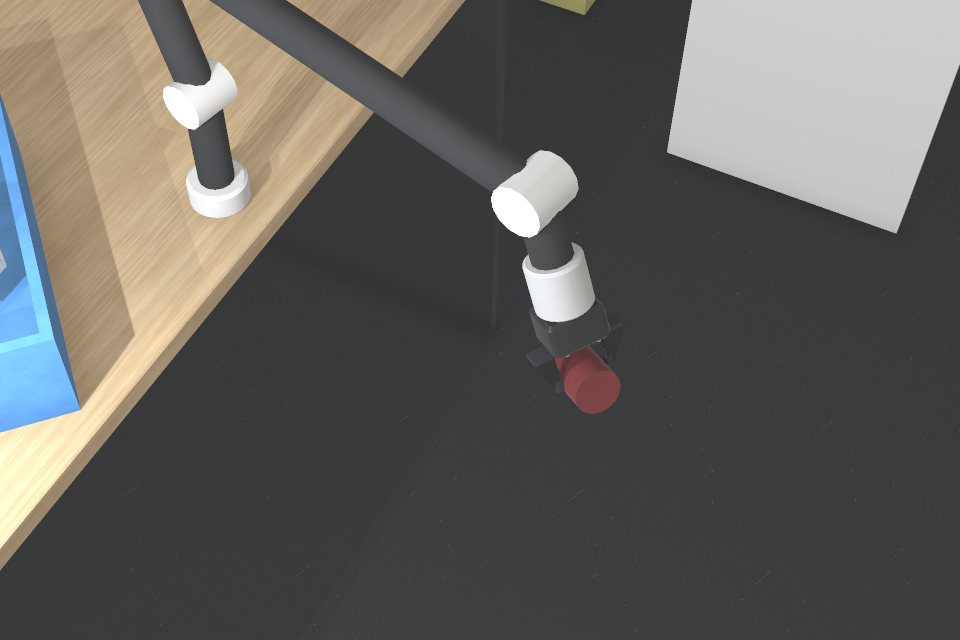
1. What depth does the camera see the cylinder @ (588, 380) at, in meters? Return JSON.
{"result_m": 1.32}
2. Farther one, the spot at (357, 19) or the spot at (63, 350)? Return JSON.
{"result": "spot at (357, 19)"}
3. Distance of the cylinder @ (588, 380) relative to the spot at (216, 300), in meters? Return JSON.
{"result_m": 0.46}
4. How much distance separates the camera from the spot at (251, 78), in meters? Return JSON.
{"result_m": 1.73}
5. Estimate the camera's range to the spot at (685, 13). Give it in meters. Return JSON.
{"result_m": 3.18}
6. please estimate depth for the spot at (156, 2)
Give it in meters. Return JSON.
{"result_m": 1.39}
